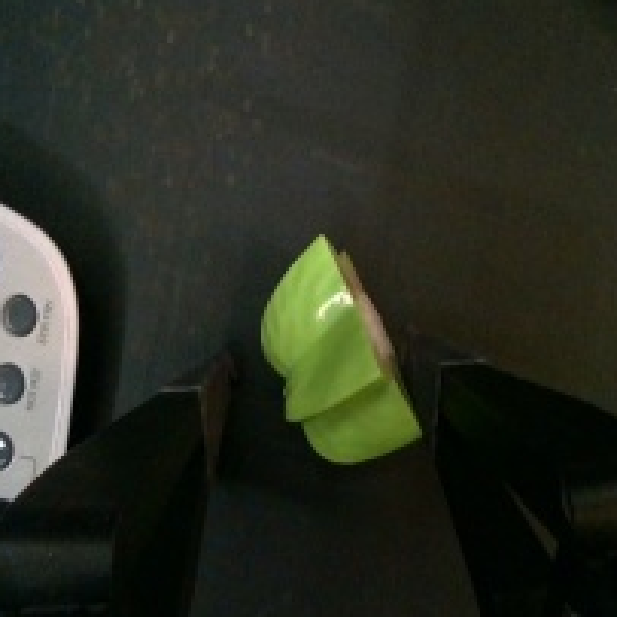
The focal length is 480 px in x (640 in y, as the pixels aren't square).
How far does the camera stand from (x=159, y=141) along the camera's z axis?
0.433 feet

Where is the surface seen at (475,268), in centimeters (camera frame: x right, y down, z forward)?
(4.9, -0.9, 14.0)

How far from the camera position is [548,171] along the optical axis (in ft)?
0.452

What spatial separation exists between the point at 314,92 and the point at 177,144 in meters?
0.040

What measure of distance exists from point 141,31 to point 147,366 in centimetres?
7.0

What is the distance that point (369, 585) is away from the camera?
0.147 metres

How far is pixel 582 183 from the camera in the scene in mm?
139

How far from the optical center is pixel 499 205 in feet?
0.453

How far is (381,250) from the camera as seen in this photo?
138mm

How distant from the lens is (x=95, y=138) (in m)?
0.131

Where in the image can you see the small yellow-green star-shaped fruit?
(332,354)

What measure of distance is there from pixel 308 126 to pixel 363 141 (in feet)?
0.052

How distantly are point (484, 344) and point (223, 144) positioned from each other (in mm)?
88

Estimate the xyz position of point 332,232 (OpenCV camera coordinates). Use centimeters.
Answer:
(0.7, -1.6, 13.6)

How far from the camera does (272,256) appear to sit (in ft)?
0.448
